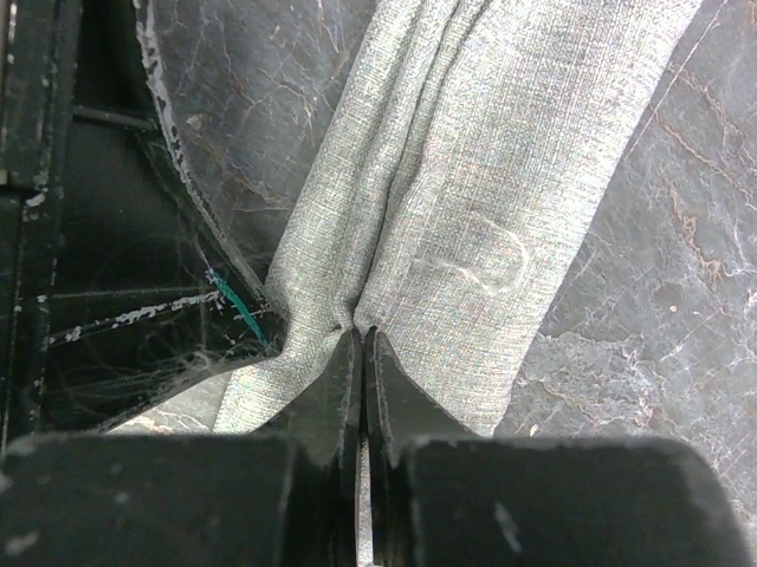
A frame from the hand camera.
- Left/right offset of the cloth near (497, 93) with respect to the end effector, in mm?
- right: 38 millimetres
